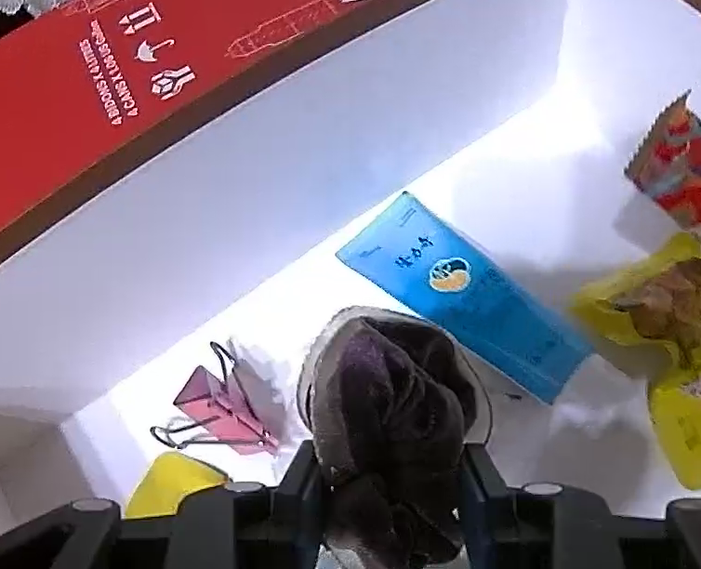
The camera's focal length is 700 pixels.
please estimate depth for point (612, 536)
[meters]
0.084 meters
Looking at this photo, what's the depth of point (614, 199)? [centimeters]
31.1 centimeters
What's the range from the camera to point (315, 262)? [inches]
12.3 inches
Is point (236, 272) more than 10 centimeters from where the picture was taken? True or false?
True
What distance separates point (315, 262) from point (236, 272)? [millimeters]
39 millimeters
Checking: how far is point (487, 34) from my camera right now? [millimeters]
275 millimeters
